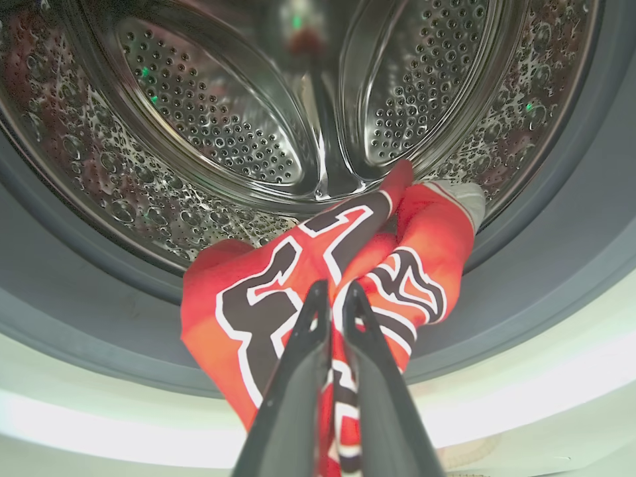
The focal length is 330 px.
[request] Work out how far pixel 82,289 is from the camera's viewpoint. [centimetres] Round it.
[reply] 15 centimetres.
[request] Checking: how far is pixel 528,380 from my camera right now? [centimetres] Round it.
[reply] 16 centimetres.
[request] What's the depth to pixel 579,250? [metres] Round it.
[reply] 0.13 metres.
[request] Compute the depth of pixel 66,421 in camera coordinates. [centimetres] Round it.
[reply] 17 centimetres.
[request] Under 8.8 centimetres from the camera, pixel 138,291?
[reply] Nope.
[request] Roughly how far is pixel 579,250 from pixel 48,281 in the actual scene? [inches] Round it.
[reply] 9 inches.
